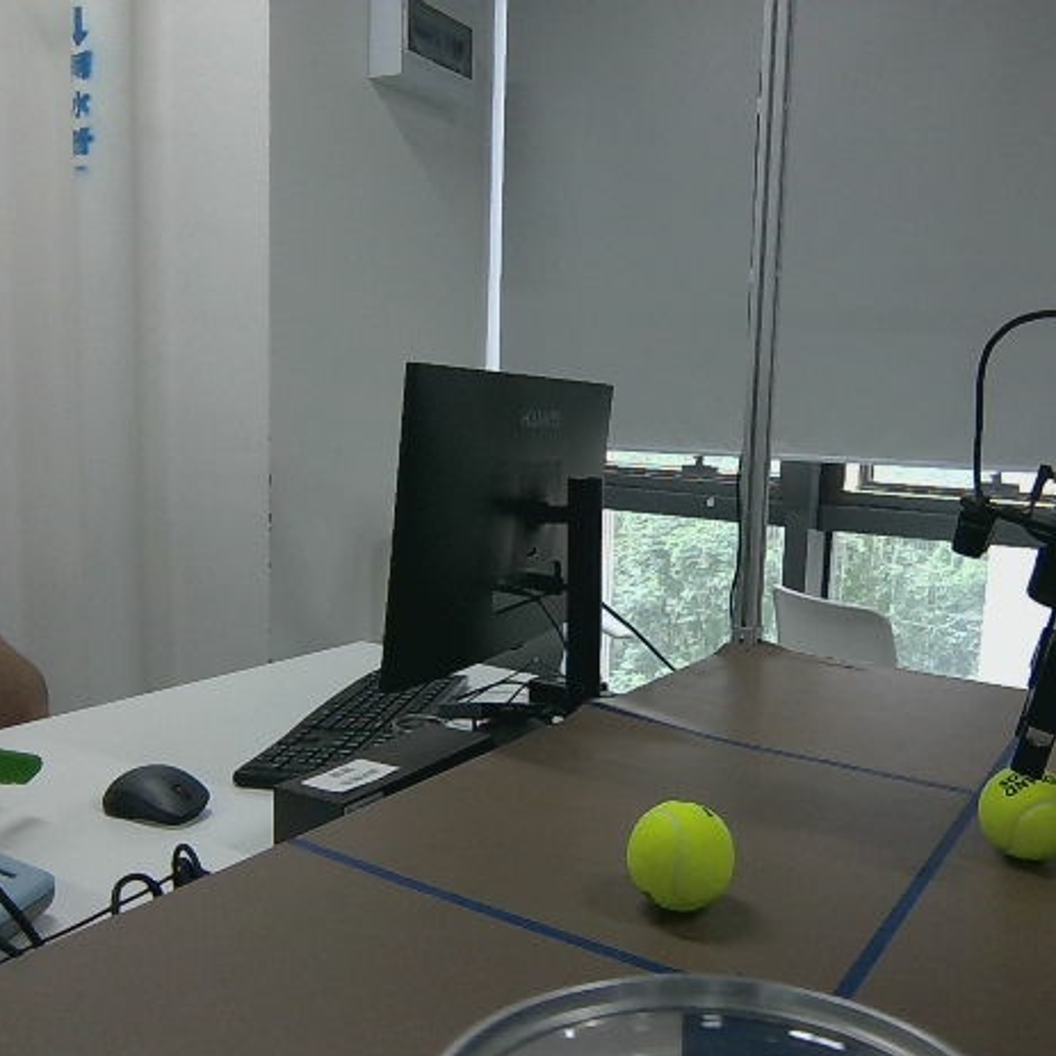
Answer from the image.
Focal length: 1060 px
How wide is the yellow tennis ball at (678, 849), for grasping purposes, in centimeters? Just about 6.6 centimeters.
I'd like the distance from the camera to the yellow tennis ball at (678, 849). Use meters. The camera is 0.652 meters from the yellow tennis ball at (678, 849).
